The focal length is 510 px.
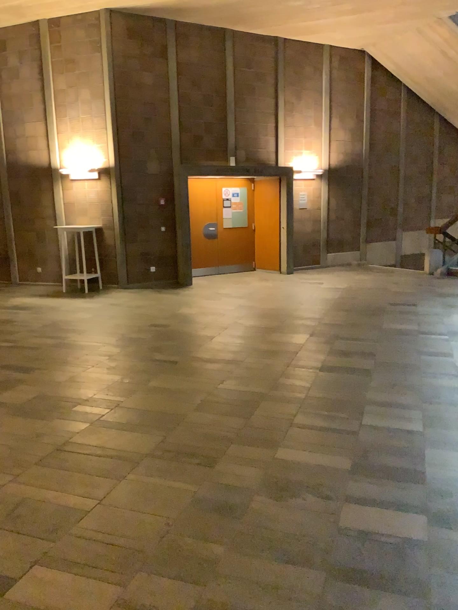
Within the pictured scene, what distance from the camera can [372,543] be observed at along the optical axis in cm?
228

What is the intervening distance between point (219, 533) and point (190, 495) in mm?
358

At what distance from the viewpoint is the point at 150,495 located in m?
2.69

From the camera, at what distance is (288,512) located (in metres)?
2.52

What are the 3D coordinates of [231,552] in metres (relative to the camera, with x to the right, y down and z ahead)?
(0.01, 1.12, 2.24)

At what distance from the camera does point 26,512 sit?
8.41 feet

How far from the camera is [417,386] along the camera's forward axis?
4168 mm

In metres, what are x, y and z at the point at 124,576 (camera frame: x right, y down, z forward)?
(-0.43, 1.16, 2.11)

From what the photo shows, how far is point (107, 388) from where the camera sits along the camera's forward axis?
13.9 feet

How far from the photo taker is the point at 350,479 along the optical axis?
9.25 ft

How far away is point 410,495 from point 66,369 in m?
3.25

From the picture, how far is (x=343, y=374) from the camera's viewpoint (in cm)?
450

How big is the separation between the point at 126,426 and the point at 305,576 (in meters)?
1.79

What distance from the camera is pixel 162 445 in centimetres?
325

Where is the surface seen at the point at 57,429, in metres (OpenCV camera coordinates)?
(-1.18, 0.90, 3.51)

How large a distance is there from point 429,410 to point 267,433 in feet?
4.07

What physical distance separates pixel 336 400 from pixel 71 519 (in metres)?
2.17
